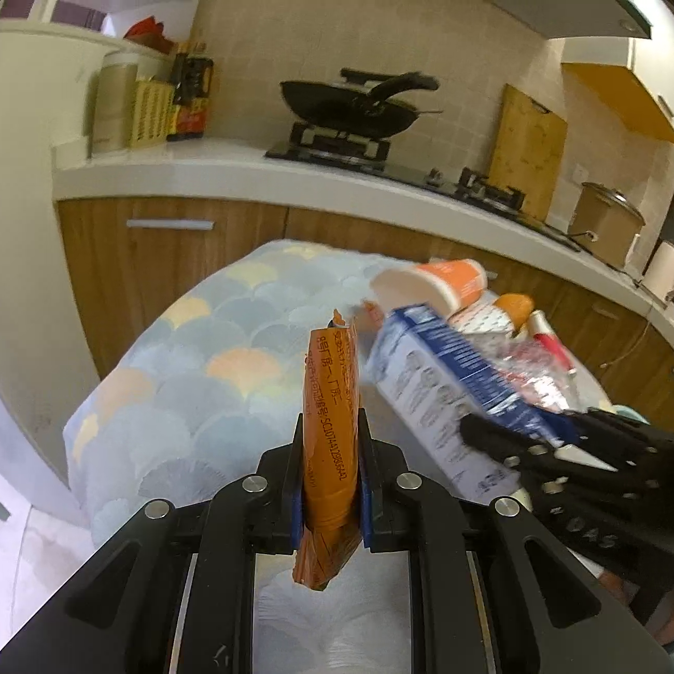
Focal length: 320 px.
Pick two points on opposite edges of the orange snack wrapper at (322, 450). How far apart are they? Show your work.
Actual size ≈ 1.5 cm
Endpoints: (303, 449), (357, 452)
Size in the image = √((357 − 303)² + (452 − 449)²) = 54 px
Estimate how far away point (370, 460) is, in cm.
8.5
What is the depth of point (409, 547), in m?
0.06
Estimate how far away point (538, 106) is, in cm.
71.9
